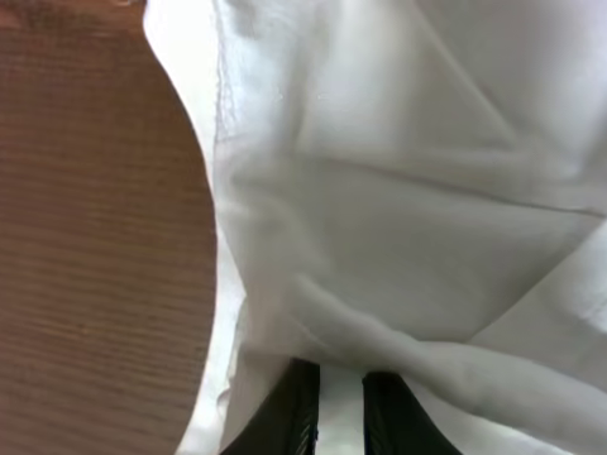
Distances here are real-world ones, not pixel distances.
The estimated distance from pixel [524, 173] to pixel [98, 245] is 13.7 cm.
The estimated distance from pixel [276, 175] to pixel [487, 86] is 6.5 cm.
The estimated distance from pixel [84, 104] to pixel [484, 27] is 12.8 cm.
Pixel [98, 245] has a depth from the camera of 14.4 cm.
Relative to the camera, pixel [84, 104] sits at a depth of 14.2 cm.
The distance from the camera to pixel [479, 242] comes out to 11.2 cm.
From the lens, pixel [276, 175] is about 12.4 cm away.
